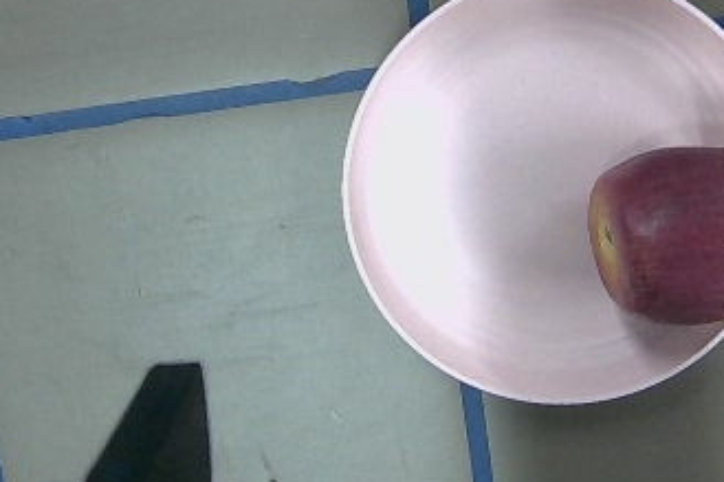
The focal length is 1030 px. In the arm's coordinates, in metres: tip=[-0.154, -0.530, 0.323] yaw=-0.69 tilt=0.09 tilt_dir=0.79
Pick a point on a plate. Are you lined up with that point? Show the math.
Plate: pixel (467, 185)
Where the gripper would land: (476, 144)
Offset right in the picture ≈ -0.005 m
Offset up in the picture ≈ -0.019 m
Picture right, in the arm's axes = (cos(yaw), sin(yaw)) = (cos(-0.69), sin(-0.69)) = (0.771, -0.637)
Picture up, in the arm's axes = (-sin(yaw), cos(yaw)) = (0.637, 0.771)
Move = offset right × picture right + offset up × picture up = -0.005 × (0.771, -0.637) + (-0.019) × (0.637, 0.771) = (-0.016, -0.011) m
New position = tip + move = (-0.154, -0.530) + (-0.016, -0.011) = (-0.170, -0.541) m
Length of the move = √((-0.016)² + (-0.011)²) = 0.019 m
Lined up (within 0.02 m)? 0.019 < 0.02, so yes
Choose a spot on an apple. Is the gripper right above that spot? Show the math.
Apple: pixel (683, 236)
Where the gripper would land: (476, 144)
Offset right in the picture ≈ 0.080 m
Offset up in the picture ≈ -0.030 m
Picture right, in the arm's axes = (cos(yaw), sin(yaw)) = (cos(-0.69), sin(-0.69)) = (0.771, -0.637)
Picture up, in the arm's axes = (-sin(yaw), cos(yaw)) = (0.637, 0.771)
Move = offset right × picture right + offset up × picture up = 0.080 × (0.771, -0.637) + (-0.030) × (0.637, 0.771) = (0.043, -0.074) m
New position = tip + move = (-0.154, -0.530) + (0.043, -0.074) = (-0.111, -0.604) m
Length of the move = √(0.043² + (-0.074)²) = 0.086 m
Lined up (within 0.02 m)? 0.086 ≥ 0.02, so no
